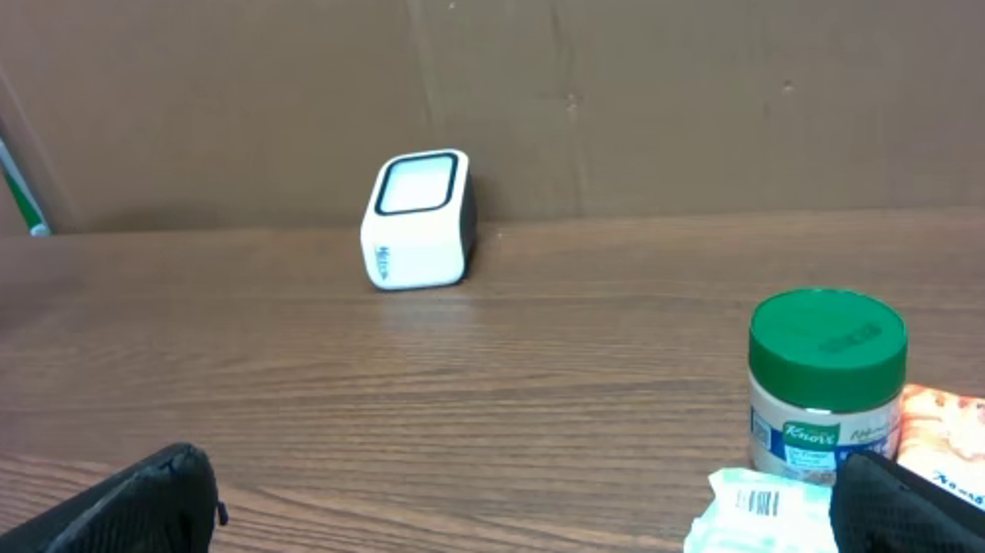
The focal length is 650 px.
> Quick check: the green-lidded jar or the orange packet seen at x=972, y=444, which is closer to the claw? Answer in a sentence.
The hand is nearer to either the green-lidded jar or the orange packet seen at x=972, y=444, and that one is the green-lidded jar.
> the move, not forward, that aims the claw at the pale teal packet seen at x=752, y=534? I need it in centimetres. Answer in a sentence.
For the TCP to aim directly at the pale teal packet seen at x=752, y=534, the required in-plane correction is 9.5 cm right and 15.4 cm down.
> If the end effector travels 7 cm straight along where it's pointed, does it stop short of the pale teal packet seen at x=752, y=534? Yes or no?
Yes
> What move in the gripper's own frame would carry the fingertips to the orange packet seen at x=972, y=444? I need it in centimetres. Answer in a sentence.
Move the gripper 19.6 cm right, 12.8 cm down and 15.0 cm forward.
